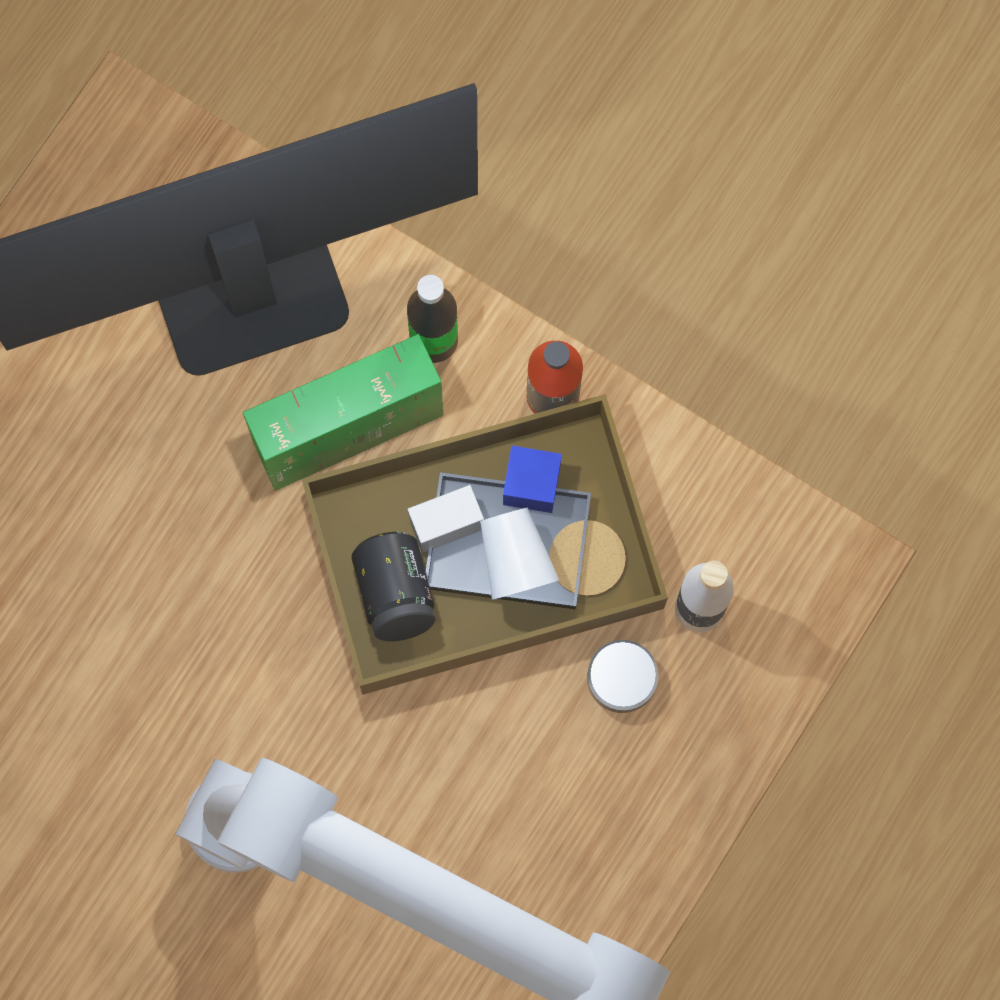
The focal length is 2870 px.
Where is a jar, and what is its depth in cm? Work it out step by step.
Position in the image: (394, 586)
Edge pixels: (380, 534), (407, 638)
Size in the image = √((407 − 380)² + (638 − 534)²) = 107 px
True size ≈ 12.8 cm
Depth = focal length × true size / size in the image = 2870 × 12.8 / 107 = 343.3 cm
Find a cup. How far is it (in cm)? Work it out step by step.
Position in the image: (515, 554)
Edge pixels: (504, 514), (525, 589)
Size in the image = √((525 − 504)² + (589 − 514)²) = 78 px
True size ≈ 9.4 cm
Depth = focal length × true size / size in the image = 2870 × 9.4 / 78 = 345.9 cm
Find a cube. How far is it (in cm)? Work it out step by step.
Position in the image: (531, 479)
Edge pixels: (527, 507), (536, 450)
Size in the image = √((536 − 527)² + (507 − 450)²) = 58 px
True size ≈ 6.9 cm
Depth = focal length × true size / size in the image = 2870 × 6.9 / 58 = 341.4 cm
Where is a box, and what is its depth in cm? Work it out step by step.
Position in the image: (346, 412)
Edge pixels: (257, 452), (436, 372)
Size in the image = √((436 − 257)² + (452 − 372)²) = 196 px
True size ≈ 22.9 cm
Depth = focal length × true size / size in the image = 2870 × 22.9 / 196 = 335.3 cm
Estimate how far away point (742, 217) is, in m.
4.526
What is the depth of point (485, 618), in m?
3.477
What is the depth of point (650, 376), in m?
4.472
